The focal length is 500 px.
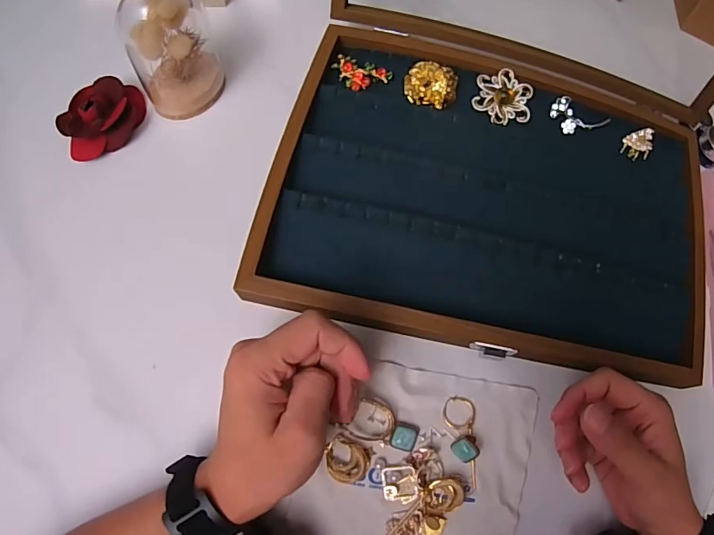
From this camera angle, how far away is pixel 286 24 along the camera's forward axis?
44.2 cm

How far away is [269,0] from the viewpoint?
1.462ft

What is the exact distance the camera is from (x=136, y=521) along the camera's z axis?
0.256 meters

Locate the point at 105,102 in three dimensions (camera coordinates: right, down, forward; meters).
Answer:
(-0.218, -0.143, 0.369)

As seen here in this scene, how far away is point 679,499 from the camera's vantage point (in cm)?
23.6

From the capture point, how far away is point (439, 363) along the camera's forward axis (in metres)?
0.337

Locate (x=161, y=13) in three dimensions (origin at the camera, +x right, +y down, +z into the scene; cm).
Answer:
(-14.8, -18.5, 30.6)

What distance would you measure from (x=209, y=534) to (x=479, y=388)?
205 millimetres

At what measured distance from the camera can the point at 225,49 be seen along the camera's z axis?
42.6 centimetres

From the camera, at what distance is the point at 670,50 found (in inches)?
17.88

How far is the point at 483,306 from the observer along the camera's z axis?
1.059 feet

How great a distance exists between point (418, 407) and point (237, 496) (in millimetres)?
139

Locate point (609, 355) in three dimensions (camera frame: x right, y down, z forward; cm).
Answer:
(17.9, 6.1, 31.4)

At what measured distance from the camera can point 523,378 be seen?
33.4cm
